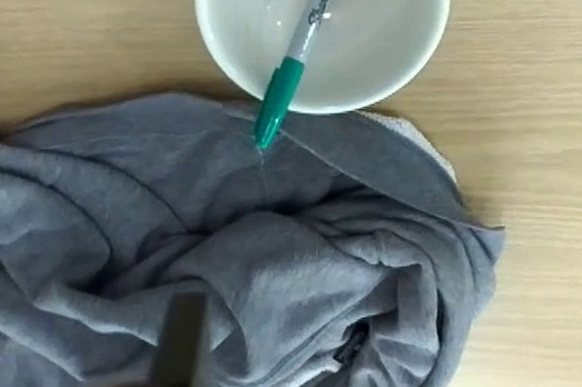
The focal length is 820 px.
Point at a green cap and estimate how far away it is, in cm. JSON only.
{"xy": [284, 82], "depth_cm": 44.7}
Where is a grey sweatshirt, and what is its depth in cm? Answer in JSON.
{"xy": [37, 232], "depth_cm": 55.9}
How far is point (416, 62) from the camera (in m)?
0.448
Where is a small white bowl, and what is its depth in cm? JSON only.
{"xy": [383, 30], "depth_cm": 47.1}
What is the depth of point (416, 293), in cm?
51.8
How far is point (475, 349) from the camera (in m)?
0.681
